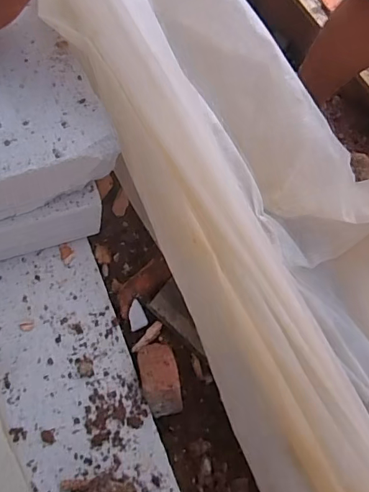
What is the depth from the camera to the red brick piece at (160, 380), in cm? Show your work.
Edges: (152, 343), (167, 415)
Real size parallel to the image plane ≈ 8.2 cm
Size in pixels = √((167 - 152)² + (415 - 343)²) = 74 px
Focal length ≈ 440 px
Depth = focal length × real size / size in pixels = 440 × 8.2 / 74 = 48.8 cm
